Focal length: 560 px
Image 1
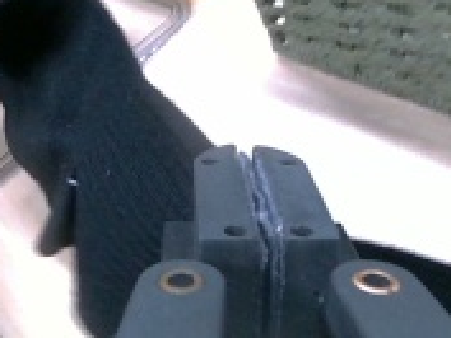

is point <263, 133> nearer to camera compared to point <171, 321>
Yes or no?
no
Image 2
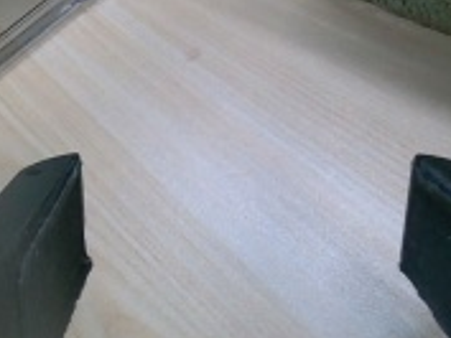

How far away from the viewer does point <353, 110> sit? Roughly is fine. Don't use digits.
seventeen centimetres
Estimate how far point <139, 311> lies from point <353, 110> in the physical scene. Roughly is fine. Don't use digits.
eight centimetres
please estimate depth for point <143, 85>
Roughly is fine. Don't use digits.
twenty centimetres
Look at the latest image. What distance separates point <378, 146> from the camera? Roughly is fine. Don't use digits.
sixteen centimetres
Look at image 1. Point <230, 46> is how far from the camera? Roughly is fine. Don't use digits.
thirty-three centimetres
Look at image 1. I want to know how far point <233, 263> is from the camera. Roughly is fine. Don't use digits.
eight centimetres
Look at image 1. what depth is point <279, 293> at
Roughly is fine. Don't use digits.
eight centimetres
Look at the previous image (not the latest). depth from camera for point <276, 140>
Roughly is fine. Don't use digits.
twenty-six centimetres
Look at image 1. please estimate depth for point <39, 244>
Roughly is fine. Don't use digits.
twenty-eight centimetres
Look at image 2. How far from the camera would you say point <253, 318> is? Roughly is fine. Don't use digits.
fourteen centimetres
